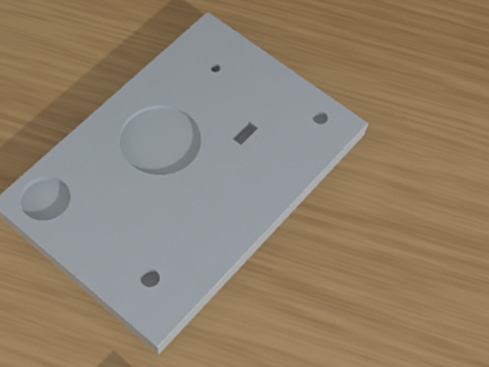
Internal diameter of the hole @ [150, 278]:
1.1 cm
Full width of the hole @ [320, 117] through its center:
1.0 cm
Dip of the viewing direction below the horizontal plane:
60 deg
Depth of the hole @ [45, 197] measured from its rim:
0.5 cm
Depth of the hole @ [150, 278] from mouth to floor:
0.7 cm
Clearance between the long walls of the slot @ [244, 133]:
0.8 cm
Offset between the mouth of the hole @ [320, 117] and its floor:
0.5 cm
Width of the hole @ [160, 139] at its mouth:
5.0 cm
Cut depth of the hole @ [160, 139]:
0.3 cm
